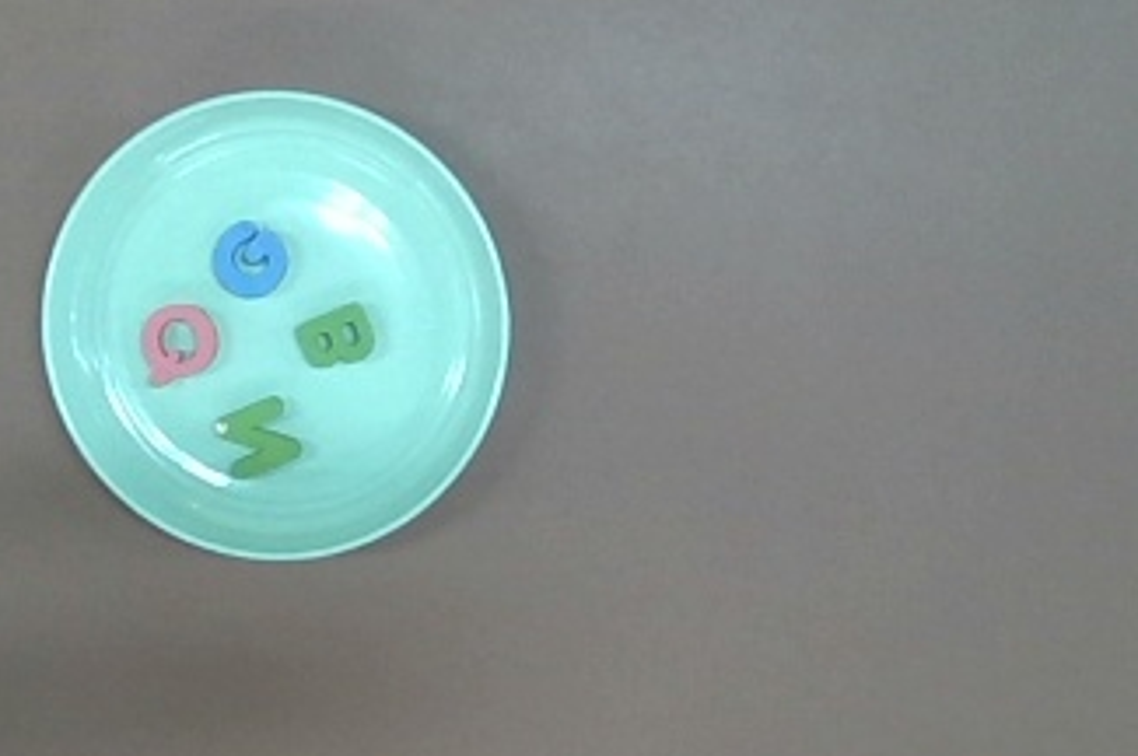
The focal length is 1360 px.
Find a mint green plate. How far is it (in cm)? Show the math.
Position in the image: (274, 281)
Endpoints: (43, 325), (509, 325)
Apparent size = 509 − 43 = 466 px
Physical size ≈ 19.8 cm
Depth = focal length × physical size / apparent size = 1360 × 19.8 / 466 = 57.8 cm
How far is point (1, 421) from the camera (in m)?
0.609
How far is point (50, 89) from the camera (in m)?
0.585
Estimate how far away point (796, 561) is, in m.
0.611
